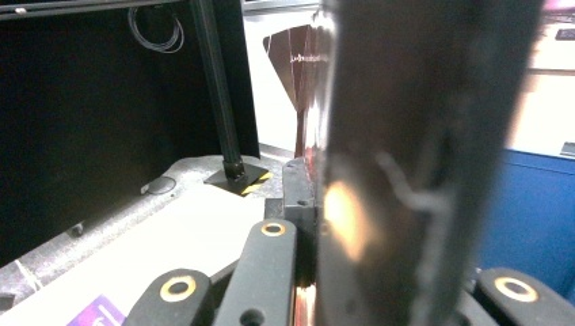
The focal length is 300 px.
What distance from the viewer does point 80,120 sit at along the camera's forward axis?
129.5 centimetres

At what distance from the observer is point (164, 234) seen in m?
0.599

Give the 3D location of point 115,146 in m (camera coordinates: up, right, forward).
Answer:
(0.085, -0.851, 1.464)

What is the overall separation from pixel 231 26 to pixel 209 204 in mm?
1079

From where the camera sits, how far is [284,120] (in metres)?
1.860

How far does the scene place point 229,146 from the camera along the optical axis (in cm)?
175.4

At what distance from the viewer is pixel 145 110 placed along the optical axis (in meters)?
1.533

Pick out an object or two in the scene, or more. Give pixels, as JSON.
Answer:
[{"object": "book", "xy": [407, 169]}, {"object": "blue wall", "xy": [536, 218]}]

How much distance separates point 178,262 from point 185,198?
0.664 feet

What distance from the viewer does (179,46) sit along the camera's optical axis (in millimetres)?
1547

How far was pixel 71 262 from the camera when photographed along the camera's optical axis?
1.375 m

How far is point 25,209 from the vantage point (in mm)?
1225

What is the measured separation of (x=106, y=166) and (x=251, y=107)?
2.598ft

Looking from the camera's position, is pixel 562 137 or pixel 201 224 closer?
pixel 201 224

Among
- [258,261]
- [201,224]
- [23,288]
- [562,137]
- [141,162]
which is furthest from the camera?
[141,162]

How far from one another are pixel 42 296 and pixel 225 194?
1.214 ft

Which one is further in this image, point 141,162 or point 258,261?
point 141,162

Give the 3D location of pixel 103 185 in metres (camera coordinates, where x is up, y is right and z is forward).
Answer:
(-0.113, -0.923, 1.481)
